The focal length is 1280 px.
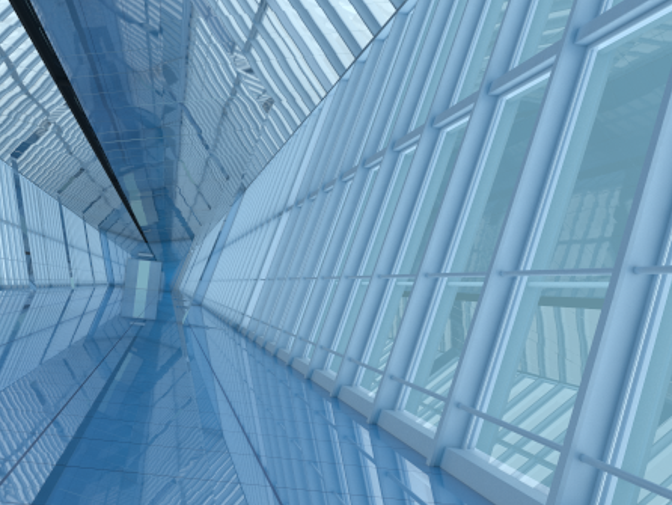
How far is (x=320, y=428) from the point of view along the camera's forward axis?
27.0ft

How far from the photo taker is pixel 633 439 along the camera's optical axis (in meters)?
26.5

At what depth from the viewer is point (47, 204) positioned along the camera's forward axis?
62.4 m

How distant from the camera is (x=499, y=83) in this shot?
882 cm

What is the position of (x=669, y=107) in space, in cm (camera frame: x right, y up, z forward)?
(128, 55, 507)

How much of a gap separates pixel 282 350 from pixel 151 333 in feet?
12.3

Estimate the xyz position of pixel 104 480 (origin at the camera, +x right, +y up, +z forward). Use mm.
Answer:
(-881, -816, 5267)

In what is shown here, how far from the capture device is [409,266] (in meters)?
19.5

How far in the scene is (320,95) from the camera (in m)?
25.3

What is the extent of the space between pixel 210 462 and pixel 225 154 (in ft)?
98.3

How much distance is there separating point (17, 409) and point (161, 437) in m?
1.03

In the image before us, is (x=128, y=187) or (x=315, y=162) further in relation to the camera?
(x=128, y=187)

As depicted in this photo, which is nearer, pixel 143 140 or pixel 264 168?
pixel 264 168

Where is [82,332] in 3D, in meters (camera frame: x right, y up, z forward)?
(-3.32, -0.99, 17.60)

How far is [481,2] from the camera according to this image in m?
11.2

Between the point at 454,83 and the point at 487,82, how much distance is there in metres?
2.03

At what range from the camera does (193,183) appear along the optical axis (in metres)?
45.5

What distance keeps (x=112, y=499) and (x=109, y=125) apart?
22303 millimetres

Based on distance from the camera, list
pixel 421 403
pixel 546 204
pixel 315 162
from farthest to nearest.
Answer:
pixel 546 204 → pixel 315 162 → pixel 421 403

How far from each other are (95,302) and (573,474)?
3339 cm

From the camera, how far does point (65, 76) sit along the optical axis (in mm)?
20424

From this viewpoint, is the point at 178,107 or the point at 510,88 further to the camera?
the point at 178,107

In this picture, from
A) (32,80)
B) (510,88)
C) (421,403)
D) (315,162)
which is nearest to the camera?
(510,88)
